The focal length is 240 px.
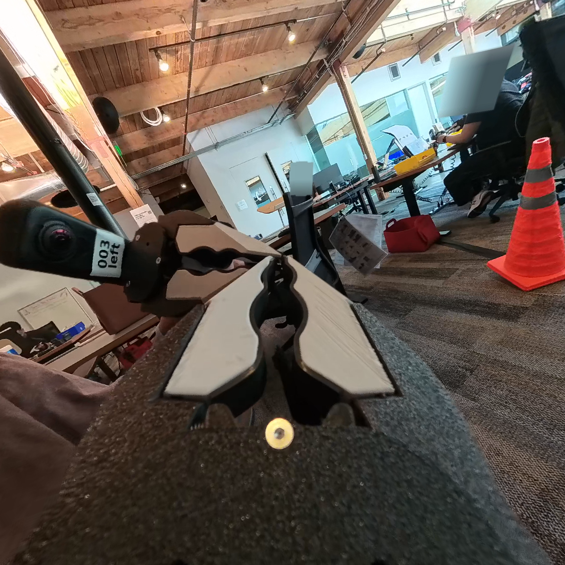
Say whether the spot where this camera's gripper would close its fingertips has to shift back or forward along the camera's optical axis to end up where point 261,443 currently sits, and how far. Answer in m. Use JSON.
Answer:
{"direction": "back", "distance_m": 0.102}

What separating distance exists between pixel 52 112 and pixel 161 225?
436.7 cm

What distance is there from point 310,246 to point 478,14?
22.159ft

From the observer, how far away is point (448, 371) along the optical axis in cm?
105.5

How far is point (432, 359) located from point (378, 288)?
3.028ft

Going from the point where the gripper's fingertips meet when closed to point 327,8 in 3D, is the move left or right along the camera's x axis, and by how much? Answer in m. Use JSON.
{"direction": "right", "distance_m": 0.744}

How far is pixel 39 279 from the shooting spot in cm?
412.5

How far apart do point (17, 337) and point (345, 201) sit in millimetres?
5090

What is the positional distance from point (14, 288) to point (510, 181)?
7062 mm

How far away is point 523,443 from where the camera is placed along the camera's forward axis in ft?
2.389

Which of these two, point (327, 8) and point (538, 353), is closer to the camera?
point (538, 353)

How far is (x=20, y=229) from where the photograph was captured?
0.471 feet

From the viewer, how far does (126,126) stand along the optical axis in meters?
4.272

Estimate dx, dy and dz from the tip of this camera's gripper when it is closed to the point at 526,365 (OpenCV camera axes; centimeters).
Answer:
(95.1, 33.8, 77.1)

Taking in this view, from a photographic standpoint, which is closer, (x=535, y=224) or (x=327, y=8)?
(x=535, y=224)

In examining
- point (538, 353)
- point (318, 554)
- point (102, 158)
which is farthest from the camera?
point (102, 158)

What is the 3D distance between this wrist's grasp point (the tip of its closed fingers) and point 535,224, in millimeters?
1581

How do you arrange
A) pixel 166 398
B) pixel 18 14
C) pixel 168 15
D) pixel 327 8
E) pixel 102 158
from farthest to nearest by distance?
pixel 327 8 > pixel 102 158 > pixel 168 15 > pixel 18 14 > pixel 166 398

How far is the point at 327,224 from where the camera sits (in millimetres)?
3807

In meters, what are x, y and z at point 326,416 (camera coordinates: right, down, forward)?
(0.012, 0.036, 0.063)

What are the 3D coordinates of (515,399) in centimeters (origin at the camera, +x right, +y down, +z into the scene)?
(82.5, 41.5, 83.9)

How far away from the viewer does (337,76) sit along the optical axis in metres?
4.932

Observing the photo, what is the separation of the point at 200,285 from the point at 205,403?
126 millimetres

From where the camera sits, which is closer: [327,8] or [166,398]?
[166,398]

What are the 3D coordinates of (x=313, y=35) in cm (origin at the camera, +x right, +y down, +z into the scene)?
(57.8, -463.5, 445.3)

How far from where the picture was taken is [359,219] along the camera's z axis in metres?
1.737

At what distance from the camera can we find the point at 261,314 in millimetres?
104
